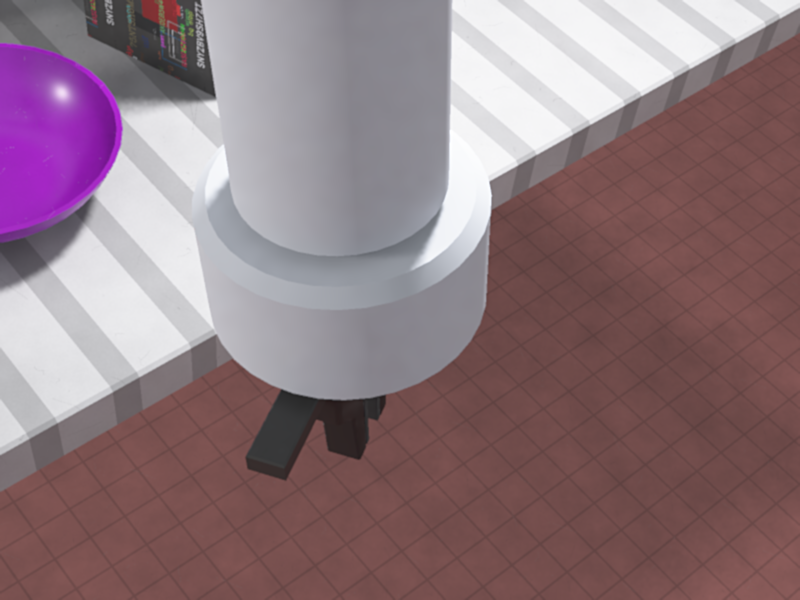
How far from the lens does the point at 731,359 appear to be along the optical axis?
1666 mm

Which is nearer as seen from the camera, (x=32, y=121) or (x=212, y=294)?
(x=212, y=294)

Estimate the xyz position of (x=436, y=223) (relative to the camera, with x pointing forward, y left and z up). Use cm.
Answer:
(29.0, -0.8, 1.7)

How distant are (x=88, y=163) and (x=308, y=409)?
36.8cm

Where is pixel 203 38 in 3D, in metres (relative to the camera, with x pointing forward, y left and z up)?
(0.665, 0.101, 0.134)

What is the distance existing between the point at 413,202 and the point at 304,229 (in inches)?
0.94

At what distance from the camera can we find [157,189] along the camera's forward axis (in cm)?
64.7

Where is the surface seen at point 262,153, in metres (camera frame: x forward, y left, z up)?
(0.264, 0.028, 0.030)

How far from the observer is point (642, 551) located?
1.478m

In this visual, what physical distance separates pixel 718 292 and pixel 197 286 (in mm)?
1240

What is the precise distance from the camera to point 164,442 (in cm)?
151.0

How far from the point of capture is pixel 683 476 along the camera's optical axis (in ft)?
5.074

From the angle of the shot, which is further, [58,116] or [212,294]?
[58,116]

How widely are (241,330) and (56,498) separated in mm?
1225

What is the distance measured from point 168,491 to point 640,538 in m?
0.541

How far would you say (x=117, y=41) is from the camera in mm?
703

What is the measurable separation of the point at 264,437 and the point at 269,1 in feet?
0.358

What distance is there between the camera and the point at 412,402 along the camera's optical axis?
62.13 inches

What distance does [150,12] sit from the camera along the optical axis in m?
0.673

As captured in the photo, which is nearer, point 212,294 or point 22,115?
point 212,294

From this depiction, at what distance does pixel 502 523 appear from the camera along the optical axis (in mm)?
1484
